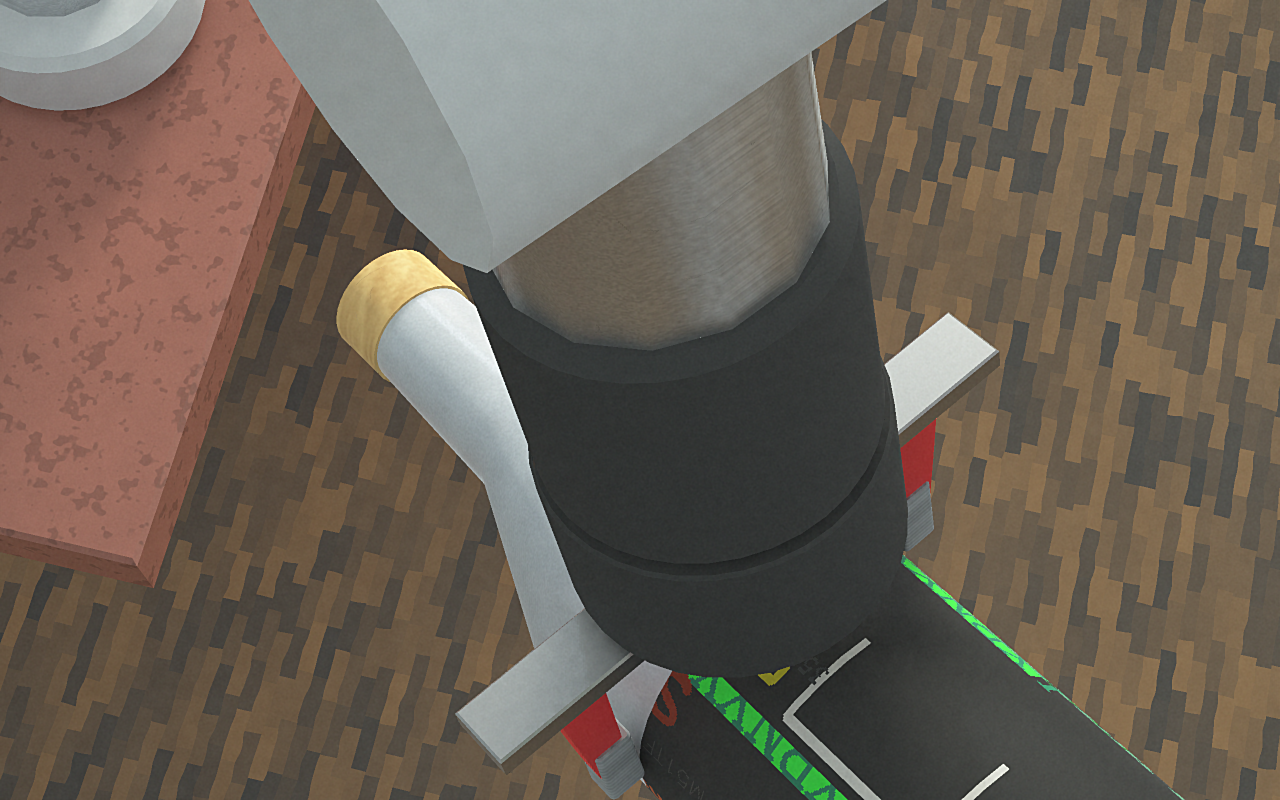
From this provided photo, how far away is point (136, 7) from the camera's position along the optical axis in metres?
0.778

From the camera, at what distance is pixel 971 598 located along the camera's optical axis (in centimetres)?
144.6

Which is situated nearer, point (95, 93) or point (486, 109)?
point (486, 109)

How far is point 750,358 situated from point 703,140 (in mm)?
46

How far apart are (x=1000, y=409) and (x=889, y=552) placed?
1.103 m

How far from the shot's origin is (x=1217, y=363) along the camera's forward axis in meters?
1.506

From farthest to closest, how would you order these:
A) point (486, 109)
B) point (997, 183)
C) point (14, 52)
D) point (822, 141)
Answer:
1. point (997, 183)
2. point (14, 52)
3. point (822, 141)
4. point (486, 109)

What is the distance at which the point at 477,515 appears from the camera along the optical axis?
1470mm

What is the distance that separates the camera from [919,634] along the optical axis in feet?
1.450

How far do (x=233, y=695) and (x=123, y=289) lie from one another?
69.5cm

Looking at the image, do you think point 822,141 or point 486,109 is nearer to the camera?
point 486,109

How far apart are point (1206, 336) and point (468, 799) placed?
601mm

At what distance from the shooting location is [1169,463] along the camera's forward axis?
1.480 meters

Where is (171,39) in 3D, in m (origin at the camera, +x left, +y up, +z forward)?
(0.172, 0.132, 0.794)

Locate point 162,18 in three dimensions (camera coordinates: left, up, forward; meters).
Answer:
(0.172, 0.137, 0.780)

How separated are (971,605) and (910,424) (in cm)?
102.6

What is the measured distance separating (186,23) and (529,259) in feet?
1.672

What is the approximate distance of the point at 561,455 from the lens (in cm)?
36.7

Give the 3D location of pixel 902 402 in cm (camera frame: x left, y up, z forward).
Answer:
(-5.4, -0.1, 44.3)

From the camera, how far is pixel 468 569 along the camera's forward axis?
1.456m

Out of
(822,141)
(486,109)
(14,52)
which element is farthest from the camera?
(14,52)

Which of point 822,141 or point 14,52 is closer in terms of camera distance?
point 822,141

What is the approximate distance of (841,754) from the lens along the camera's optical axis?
0.427m
